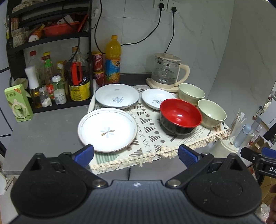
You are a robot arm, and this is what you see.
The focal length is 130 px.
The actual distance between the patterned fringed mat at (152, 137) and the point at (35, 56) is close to 683 mm.
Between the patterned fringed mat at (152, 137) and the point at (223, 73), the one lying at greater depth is the point at (223, 73).
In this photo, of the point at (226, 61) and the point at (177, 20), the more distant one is the point at (226, 61).
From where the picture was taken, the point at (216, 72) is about 1005 mm away.
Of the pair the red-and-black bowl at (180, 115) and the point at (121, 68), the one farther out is the point at (121, 68).
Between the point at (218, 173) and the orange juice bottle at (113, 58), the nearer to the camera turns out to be the point at (218, 173).
